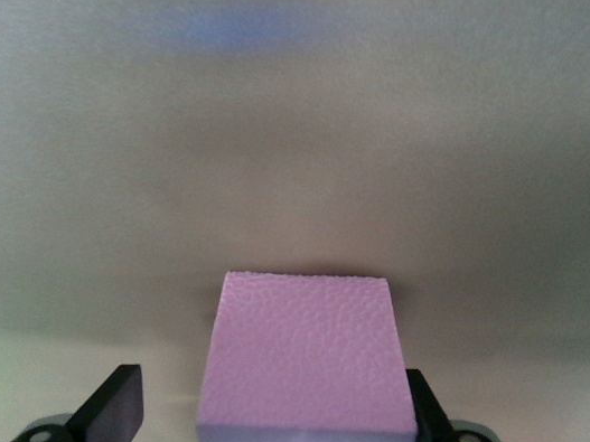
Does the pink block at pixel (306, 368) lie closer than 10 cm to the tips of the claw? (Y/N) Y
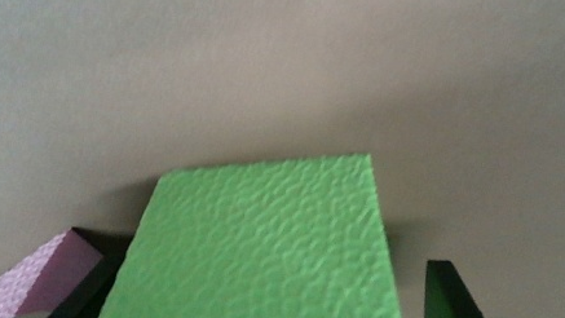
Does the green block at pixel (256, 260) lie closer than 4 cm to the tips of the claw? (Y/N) N
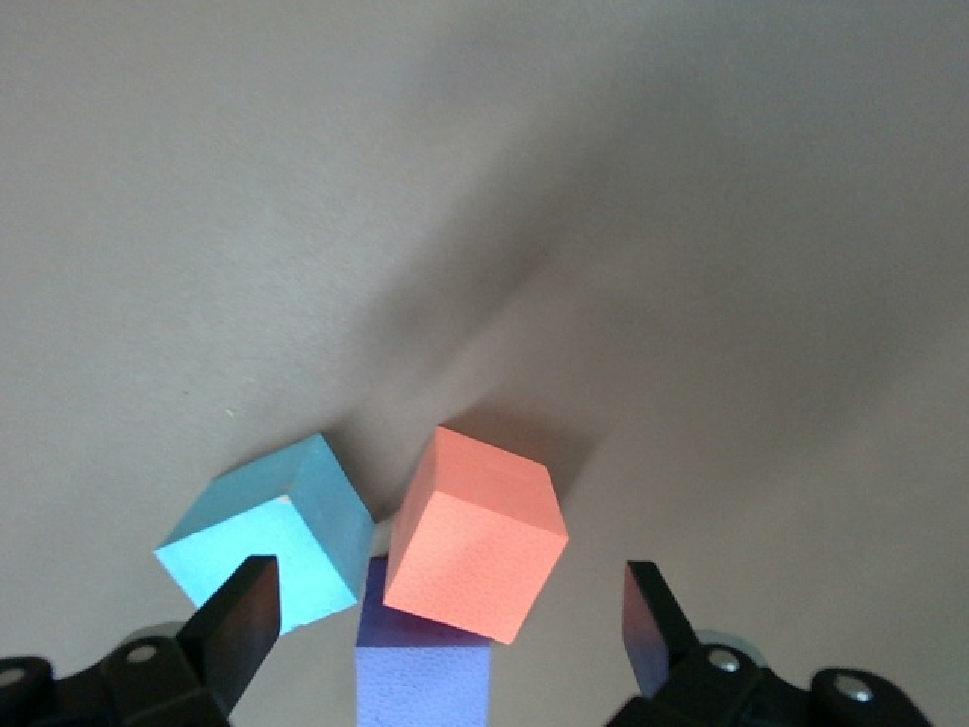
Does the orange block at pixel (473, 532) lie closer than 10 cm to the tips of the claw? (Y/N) Y
